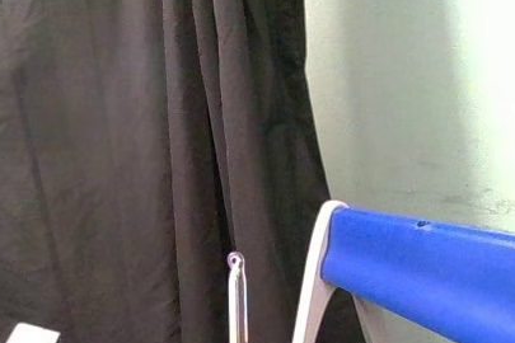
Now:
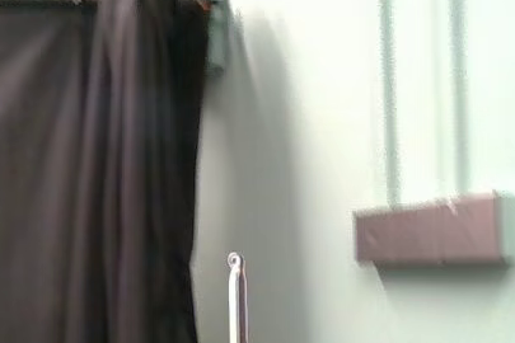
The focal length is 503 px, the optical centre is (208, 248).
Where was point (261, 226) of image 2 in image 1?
[388, 4]
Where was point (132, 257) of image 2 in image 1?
[231, 54]
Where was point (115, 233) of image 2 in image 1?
[208, 32]
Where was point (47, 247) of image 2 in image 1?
[138, 74]
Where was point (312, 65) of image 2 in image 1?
out of view
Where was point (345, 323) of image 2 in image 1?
out of view
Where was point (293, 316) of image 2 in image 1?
[439, 105]
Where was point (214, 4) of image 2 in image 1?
out of view
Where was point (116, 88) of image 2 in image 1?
out of view
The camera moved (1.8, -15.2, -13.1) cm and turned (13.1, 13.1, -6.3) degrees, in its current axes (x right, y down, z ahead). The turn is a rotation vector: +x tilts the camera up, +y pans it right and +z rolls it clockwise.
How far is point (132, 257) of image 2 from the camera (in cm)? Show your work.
Same point in image 1: (231, 54)
Lens distortion: small
With the camera's turn undone = (231, 54) rotated by (-13.1, -13.1, 6.3) degrees = (131, 173)
Disparity in y = 173 − 257 = -84 px
Pixels from centre = 173 − 248 = -75 px
Depth = (focal length × move down − pixels from centre × move ahead) ÷ disparity = (503 × (-15.2) − (-75) × (-13.1)) ÷ (-84) = (-7645.6 − 982.5) ÷ (-84) = -8628.1 ÷ (-84) = 102.7 cm
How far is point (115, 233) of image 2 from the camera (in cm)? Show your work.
Same point in image 1: (208, 32)
Lens distortion: small
With the camera's turn undone = (208, 32) rotated by (-13.1, -13.1, 6.3) degrees = (111, 150)
Disparity in y = 150 − 233 = -83 px
Pixels from centre = 150 − 248 = -98 px
Depth = (focal length × move down − pixels from centre × move ahead) ÷ disparity = (503 × (-15.2) − (-98) × (-13.1)) ÷ (-83) = (-7645.6 − 1283.8) ÷ (-83) = -8929.4 ÷ (-83) = 107.6 cm
